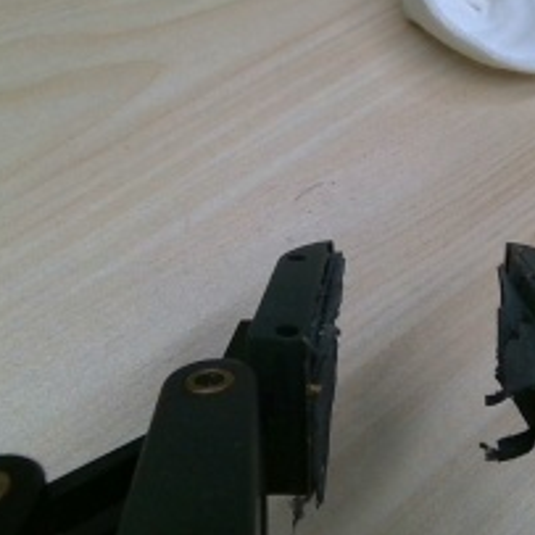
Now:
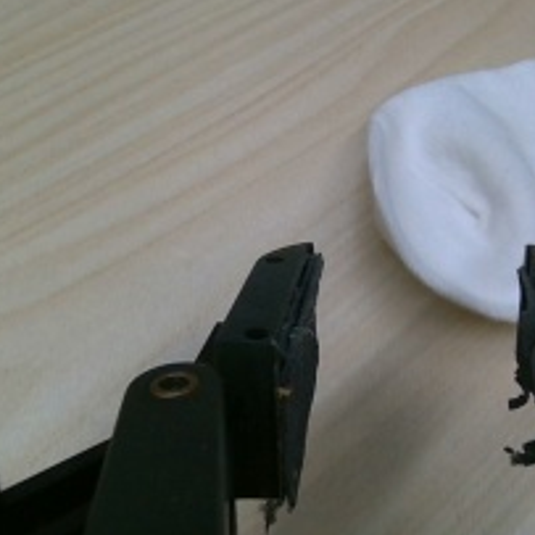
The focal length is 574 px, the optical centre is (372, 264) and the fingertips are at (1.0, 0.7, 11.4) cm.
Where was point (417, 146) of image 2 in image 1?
out of view
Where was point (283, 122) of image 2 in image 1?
out of view
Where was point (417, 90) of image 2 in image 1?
out of view
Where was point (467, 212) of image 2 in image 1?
[471, 7]
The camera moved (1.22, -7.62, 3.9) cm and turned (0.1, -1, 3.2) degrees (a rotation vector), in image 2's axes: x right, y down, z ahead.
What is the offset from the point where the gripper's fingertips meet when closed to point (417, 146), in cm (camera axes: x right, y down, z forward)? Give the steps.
Same point in image 1: out of view, so can't triangulate
Estimated depth ≈ 15.5 cm
Right of the camera = (x − centre x) × depth ÷ focal length = (417 − 372) × 15.5 ÷ 574 = 1.2 cm
Down from the camera = (y − centre y) × depth ÷ focal length = (146 − 264) × 15.5 ÷ 574 = -3.2 cm
Offset = (right, down, depth) − fingertips = (1.2, -3.2, 15.5) − (1.0, 0.7, 11.4) = (0.2, -3.9, 4.1) cm
Is that point where the fingertips would close? no
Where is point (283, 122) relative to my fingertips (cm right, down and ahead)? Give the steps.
Same point in image 1: out of view, so can't triangulate
Estimated depth ≈ 16.5 cm
Right of the camera = (x − centre x) × depth ÷ focal length = (283 − 372) × 16.5 ÷ 574 = -2.6 cm
Down from the camera = (y − centre y) × depth ÷ focal length = (122 − 264) × 16.5 ÷ 574 = -4.1 cm
Offset = (right, down, depth) − fingertips = (-2.6, -4.1, 16.5) − (1.0, 0.7, 11.4) = (-3.6, -4.8, 5.1) cm
Is that point where the fingertips would close? no
